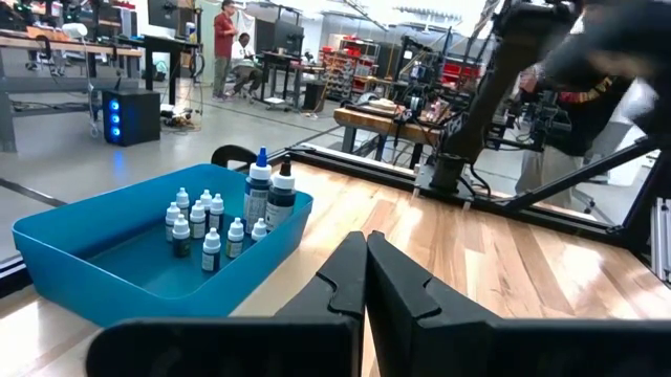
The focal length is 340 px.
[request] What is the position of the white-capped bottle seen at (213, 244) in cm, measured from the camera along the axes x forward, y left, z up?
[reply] (37.7, 13.9, -5.9)
